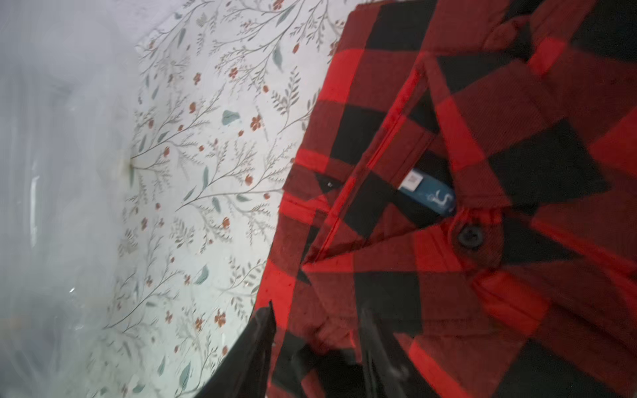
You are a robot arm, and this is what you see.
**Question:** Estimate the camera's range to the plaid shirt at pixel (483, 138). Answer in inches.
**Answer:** 4.9 inches or so.

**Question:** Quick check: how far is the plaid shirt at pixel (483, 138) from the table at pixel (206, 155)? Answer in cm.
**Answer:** I get 28.5 centimeters.

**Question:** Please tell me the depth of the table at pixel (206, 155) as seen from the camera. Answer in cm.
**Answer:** Depth: 28.5 centimeters.

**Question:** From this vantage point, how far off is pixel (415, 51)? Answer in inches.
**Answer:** It's 6.1 inches away.

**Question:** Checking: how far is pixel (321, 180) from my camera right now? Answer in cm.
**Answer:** That's 17.9 centimeters.

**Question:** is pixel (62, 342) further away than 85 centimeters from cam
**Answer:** no

